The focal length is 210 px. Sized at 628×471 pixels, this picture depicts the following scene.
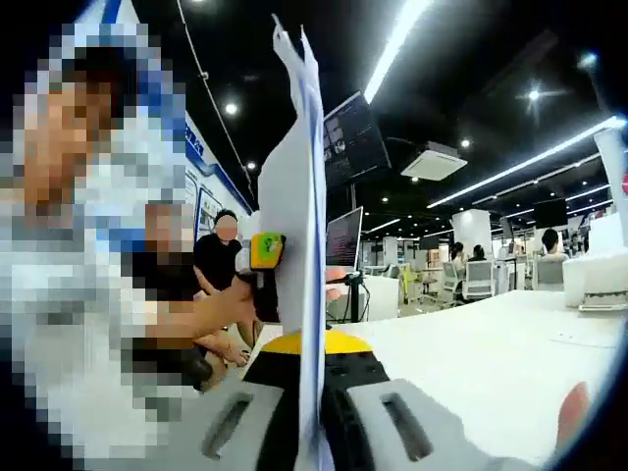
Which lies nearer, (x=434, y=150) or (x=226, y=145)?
(x=434, y=150)

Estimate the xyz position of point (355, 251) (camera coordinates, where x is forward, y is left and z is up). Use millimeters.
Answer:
(734, -146, -48)

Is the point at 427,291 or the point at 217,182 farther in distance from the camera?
the point at 427,291

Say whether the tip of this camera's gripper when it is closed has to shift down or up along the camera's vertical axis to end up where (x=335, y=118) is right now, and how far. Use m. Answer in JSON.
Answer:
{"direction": "up", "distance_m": 0.585}

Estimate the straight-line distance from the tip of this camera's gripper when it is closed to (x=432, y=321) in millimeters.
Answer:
536

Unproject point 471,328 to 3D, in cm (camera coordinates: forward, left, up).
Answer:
(38.2, -40.3, -23.2)

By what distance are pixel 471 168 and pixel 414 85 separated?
2.462m

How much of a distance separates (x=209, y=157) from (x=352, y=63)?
2358 millimetres

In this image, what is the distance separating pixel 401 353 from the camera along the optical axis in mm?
330

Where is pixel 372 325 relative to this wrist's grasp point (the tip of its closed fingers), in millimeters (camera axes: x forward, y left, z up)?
(411, -152, -193)

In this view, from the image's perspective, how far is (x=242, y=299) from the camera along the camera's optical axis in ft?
0.852

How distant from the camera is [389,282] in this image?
6.374 ft

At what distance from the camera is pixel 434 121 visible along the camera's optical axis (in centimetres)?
225.3

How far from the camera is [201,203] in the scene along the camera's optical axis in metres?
2.538

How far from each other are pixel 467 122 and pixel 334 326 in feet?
10.806

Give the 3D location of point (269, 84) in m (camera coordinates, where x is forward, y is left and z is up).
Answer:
(1.950, 0.554, 1.861)

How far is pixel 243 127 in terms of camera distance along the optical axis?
2695mm

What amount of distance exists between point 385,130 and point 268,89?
68.65 inches

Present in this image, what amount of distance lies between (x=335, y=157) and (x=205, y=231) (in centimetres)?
251.9

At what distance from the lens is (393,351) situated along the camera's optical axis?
0.346 m

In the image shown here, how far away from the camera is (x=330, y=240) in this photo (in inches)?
38.62

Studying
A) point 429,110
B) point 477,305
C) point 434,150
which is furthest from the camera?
point 434,150

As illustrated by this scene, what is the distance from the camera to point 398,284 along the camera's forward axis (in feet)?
6.357

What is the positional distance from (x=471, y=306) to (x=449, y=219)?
558.2cm

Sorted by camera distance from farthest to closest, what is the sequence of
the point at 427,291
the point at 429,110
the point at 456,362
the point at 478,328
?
the point at 427,291 > the point at 429,110 > the point at 478,328 > the point at 456,362

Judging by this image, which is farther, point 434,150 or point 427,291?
point 427,291

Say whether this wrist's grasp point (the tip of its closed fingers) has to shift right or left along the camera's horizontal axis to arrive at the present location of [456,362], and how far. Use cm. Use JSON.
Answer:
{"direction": "right", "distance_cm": 23.3}
